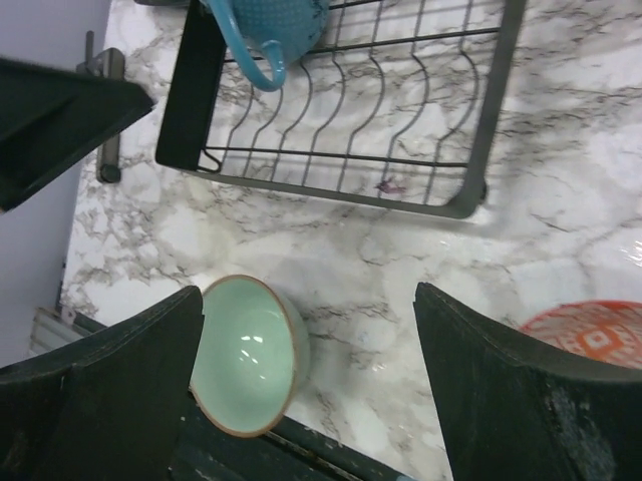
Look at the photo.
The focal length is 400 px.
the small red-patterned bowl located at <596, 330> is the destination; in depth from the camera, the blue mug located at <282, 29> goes closer
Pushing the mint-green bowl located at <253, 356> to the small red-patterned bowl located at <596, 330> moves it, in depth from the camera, closer
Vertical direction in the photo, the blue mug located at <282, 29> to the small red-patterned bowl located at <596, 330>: down.
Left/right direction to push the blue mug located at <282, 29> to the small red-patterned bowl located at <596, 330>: right.
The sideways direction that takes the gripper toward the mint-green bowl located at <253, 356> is left.
